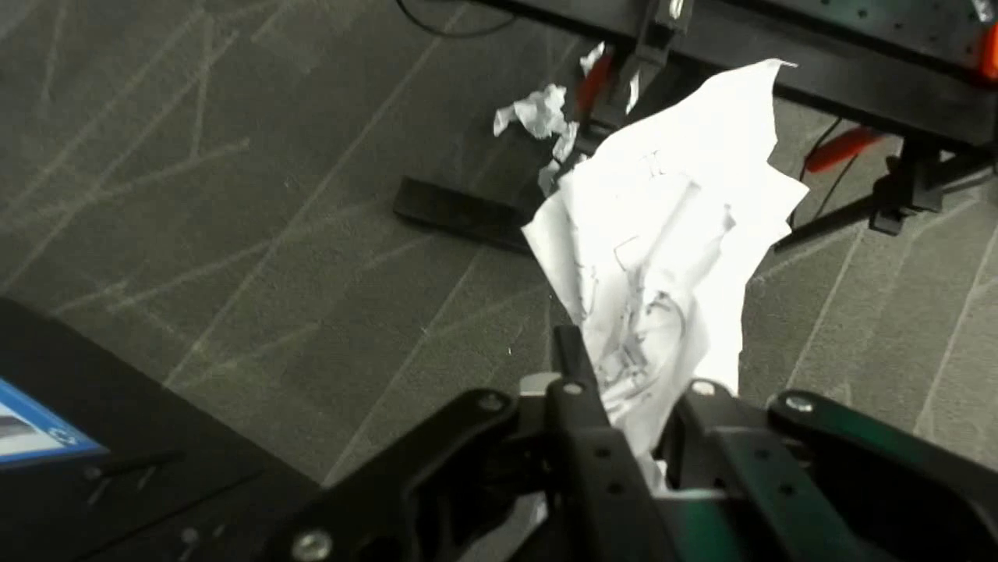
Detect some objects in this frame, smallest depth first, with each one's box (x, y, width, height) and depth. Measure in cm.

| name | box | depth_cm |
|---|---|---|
| black metal frame | [395, 0, 603, 253] | 36.7 |
| torn paper scrap | [538, 159, 23, 38] | 111.7 |
| torn paper scrap | [494, 84, 73, 55] | 112.3 |
| torn paper scrap | [552, 122, 27, 40] | 112.4 |

